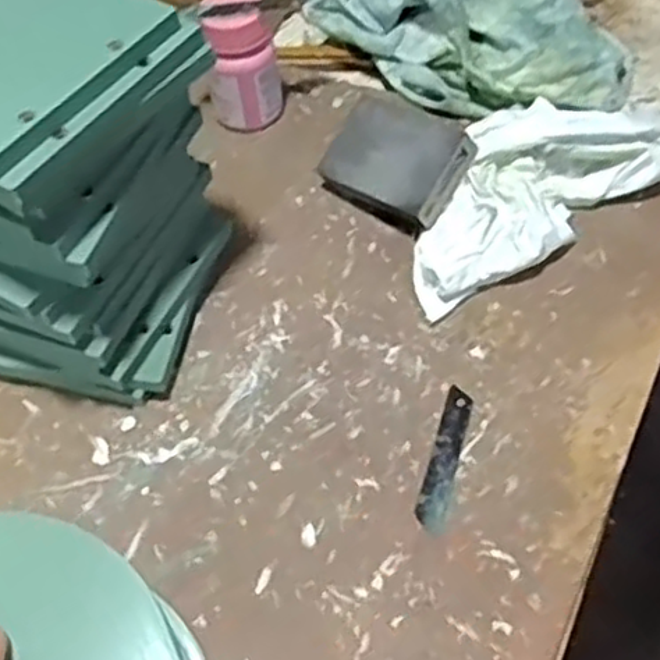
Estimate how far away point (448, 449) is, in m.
0.545
